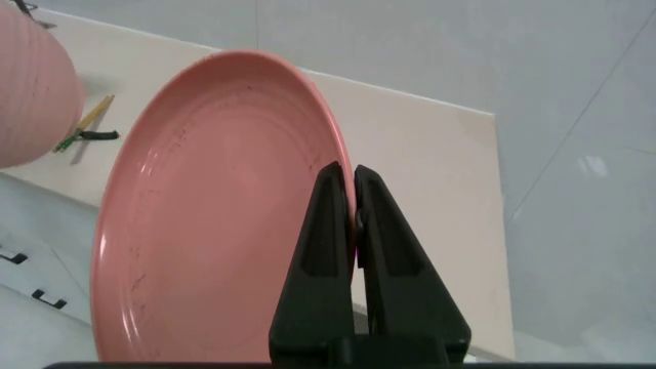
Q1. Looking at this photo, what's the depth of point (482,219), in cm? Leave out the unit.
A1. 50.4

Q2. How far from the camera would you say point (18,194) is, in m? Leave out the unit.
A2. 0.584

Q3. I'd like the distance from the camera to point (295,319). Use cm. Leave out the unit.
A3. 6.6

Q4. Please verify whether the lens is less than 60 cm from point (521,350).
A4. nope

